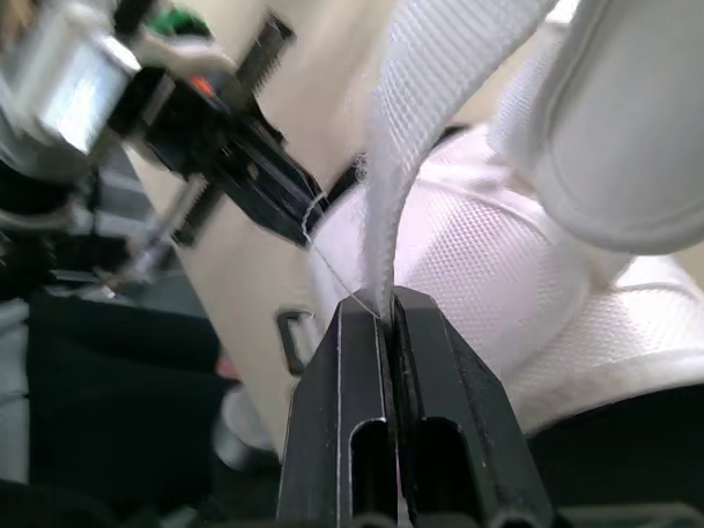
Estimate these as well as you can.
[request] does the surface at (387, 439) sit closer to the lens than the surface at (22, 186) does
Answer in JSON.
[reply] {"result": true}
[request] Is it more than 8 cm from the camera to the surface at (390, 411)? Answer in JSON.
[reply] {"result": false}
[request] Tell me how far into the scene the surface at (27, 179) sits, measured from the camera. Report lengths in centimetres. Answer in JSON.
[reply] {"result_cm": 24.6}
